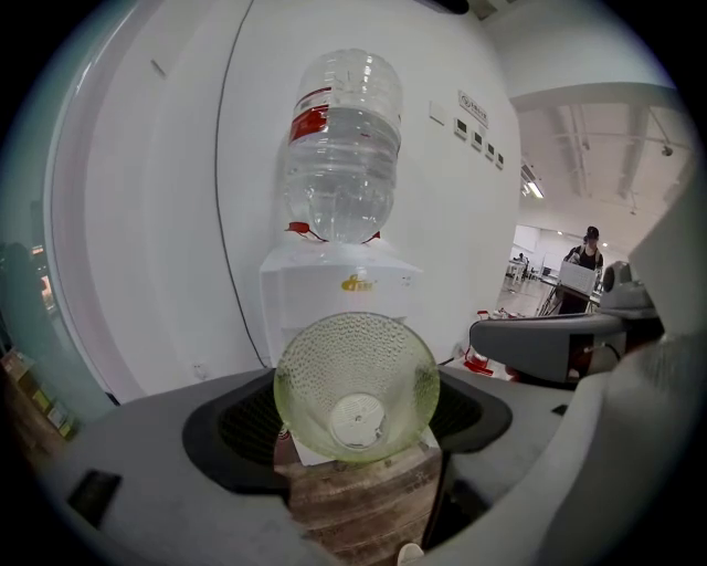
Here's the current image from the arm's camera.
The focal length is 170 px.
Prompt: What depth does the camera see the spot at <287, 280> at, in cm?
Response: 23.6 centimeters.

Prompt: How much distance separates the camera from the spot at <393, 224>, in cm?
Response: 59.8 centimeters.

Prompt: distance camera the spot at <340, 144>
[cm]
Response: 23.5 centimeters.

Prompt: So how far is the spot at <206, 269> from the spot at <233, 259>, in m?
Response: 0.095 meters.

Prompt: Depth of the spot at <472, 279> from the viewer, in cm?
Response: 89.8 centimeters.

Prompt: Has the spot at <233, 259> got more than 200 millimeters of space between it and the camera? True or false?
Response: True.

